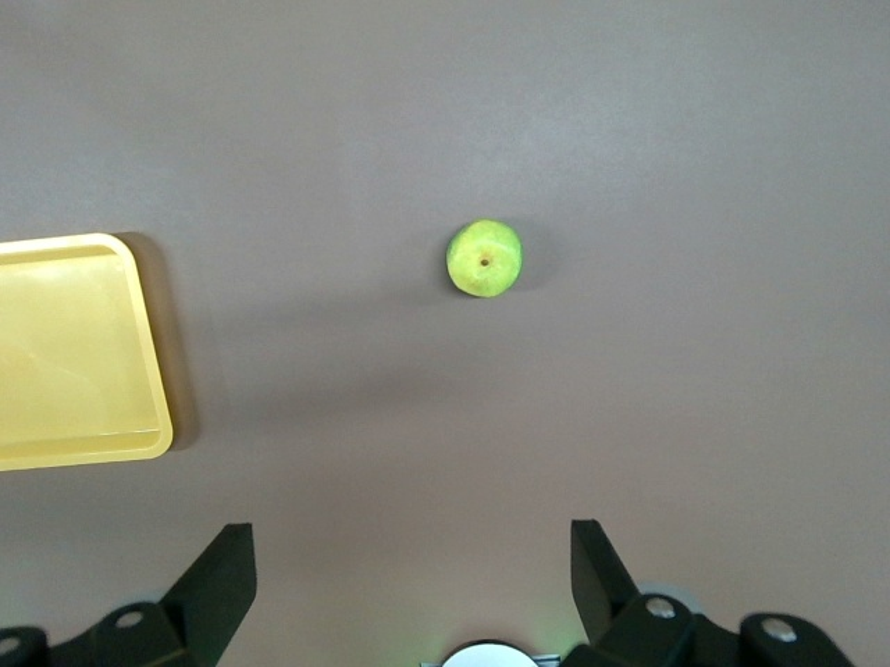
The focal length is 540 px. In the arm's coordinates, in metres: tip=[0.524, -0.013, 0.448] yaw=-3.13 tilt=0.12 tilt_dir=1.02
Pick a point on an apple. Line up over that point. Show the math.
Apple: pixel (483, 257)
Going straight down, the gripper lands at: (459, 303)
Gap right in the image ≈ 0.026 m
Gap up in the image ≈ 0.055 m
Image right, in the arm's axes = (cos(yaw), sin(yaw)) = (cos(-3.13), sin(-3.13)) = (-1.000, -0.012)
Image up, in the arm's axes = (-sin(yaw), cos(yaw)) = (0.012, -1.000)
Move = gap right * image right + gap up * image up = 0.026 * (-1.000, -0.012) + 0.055 * (0.012, -1.000) = (-0.025, -0.055) m
Target = tip + move = (0.524, -0.013) + (-0.025, -0.055) = (0.499, -0.068) m
Distance to move = sqrt((-0.025)^2 + (-0.055)^2) = 0.060 m
Already lined up (within 0.02 m)? 0.060 >= 0.02, so no
